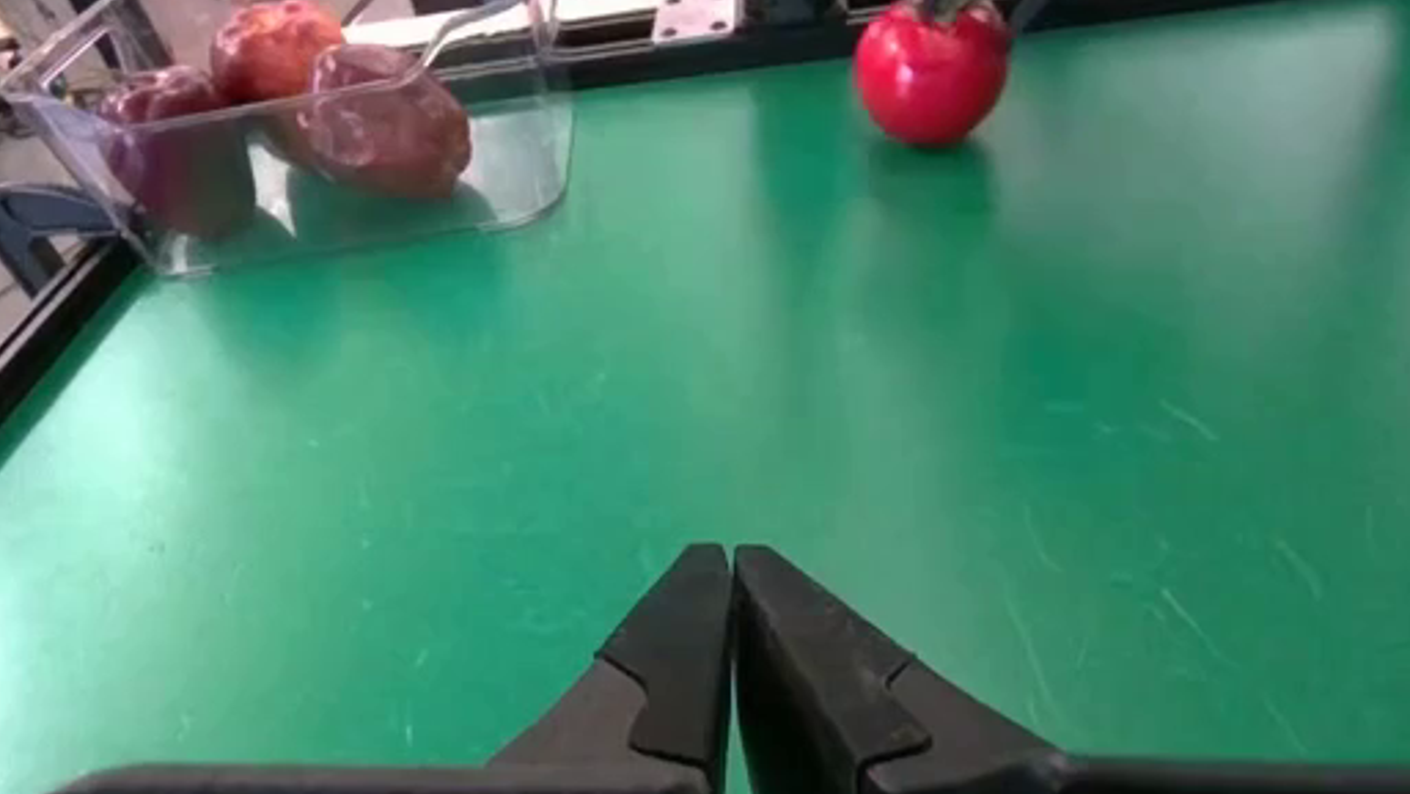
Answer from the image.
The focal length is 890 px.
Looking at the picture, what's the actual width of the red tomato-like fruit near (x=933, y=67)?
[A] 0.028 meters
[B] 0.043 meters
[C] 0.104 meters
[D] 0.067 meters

D

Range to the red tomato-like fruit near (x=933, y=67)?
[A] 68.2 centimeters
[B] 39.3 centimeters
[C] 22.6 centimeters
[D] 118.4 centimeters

B

